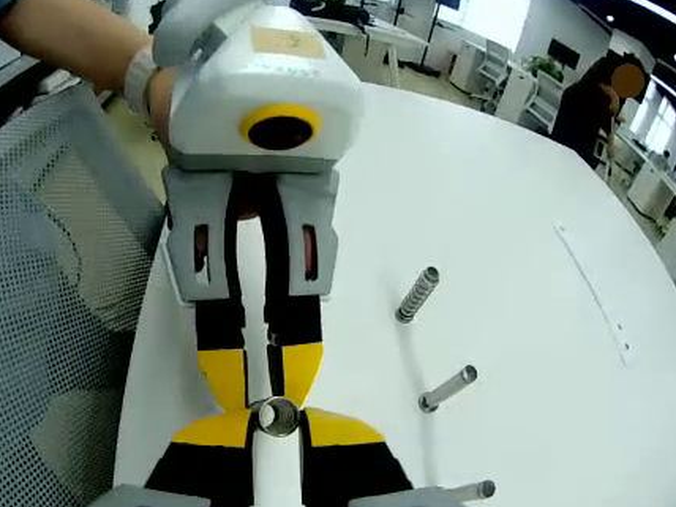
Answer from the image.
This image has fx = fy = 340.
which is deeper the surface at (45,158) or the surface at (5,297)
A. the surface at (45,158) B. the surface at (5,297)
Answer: A. the surface at (45,158)
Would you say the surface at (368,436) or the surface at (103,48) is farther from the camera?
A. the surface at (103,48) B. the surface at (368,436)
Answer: A. the surface at (103,48)
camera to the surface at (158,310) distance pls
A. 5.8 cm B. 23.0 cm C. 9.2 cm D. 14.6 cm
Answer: B. 23.0 cm
